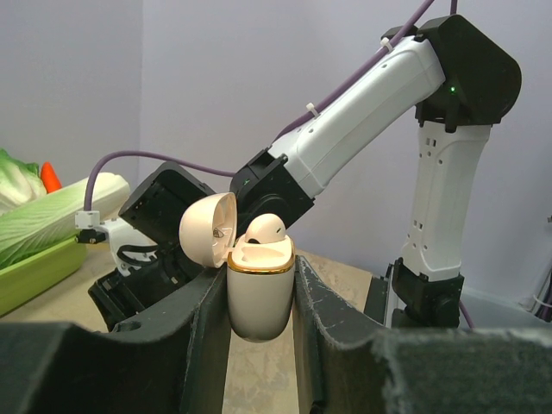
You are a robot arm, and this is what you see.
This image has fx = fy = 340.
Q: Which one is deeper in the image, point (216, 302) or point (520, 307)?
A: Point (520, 307)
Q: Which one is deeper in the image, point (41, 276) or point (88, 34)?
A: Point (88, 34)
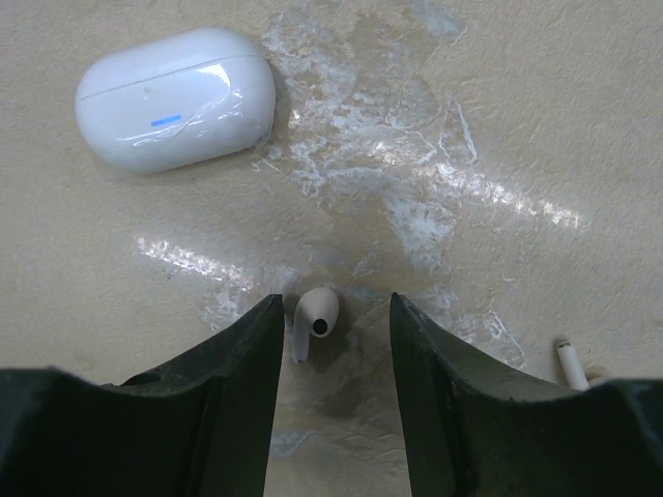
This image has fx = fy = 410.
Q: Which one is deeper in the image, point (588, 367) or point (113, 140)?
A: Point (588, 367)
